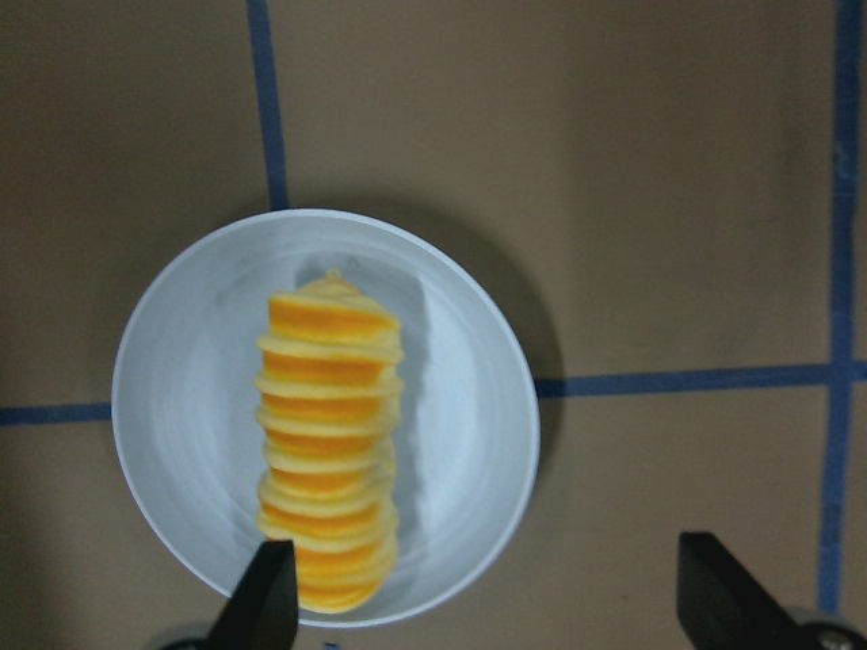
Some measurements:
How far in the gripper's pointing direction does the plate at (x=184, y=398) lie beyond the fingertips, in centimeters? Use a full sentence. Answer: The approach-axis offset between the TCP and the plate at (x=184, y=398) is 15.6 cm.
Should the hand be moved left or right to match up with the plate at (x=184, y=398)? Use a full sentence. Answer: Measured against the claw, the plate at (x=184, y=398) lies left.
